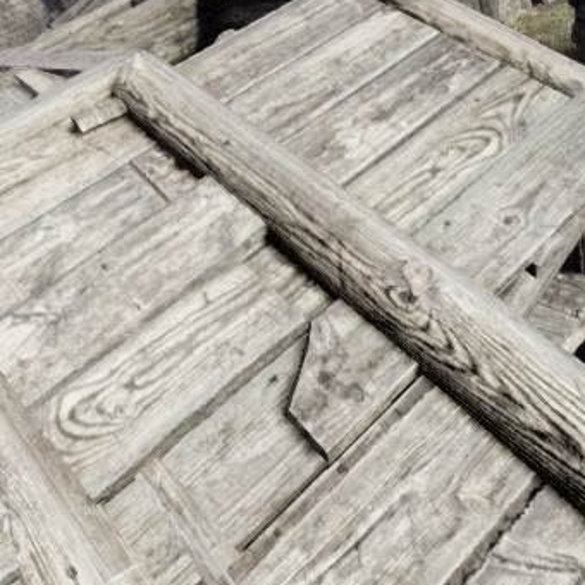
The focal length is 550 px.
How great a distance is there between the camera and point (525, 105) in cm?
417

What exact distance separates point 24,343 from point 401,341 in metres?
2.06

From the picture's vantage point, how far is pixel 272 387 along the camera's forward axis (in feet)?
10.0

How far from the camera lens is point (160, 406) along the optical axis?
9.49 feet

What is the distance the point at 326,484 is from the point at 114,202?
2.14 metres

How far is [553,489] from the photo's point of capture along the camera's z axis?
2.87m

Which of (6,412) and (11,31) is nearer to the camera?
(6,412)

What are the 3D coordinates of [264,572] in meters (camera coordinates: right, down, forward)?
(-0.15, 1.20, 2.63)

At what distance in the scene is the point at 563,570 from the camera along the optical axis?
8.93 ft

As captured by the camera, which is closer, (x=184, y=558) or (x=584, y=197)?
(x=184, y=558)

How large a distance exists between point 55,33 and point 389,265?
7065 millimetres

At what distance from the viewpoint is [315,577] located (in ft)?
8.64

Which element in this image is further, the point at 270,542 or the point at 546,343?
the point at 546,343

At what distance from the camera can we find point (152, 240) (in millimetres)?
3297

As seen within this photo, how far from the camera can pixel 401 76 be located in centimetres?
426

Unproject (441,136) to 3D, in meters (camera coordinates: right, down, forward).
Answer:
(1.04, -1.13, 3.98)

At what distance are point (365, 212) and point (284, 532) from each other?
168cm

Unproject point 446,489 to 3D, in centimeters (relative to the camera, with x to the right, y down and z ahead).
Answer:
(68, 88, 284)

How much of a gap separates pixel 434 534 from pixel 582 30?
1226cm

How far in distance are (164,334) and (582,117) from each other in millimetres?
3326

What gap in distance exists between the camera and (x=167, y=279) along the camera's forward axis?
318 centimetres

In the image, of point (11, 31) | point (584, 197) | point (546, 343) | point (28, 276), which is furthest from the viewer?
point (11, 31)

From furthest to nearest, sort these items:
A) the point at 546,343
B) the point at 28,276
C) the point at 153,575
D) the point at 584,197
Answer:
the point at 584,197, the point at 28,276, the point at 546,343, the point at 153,575
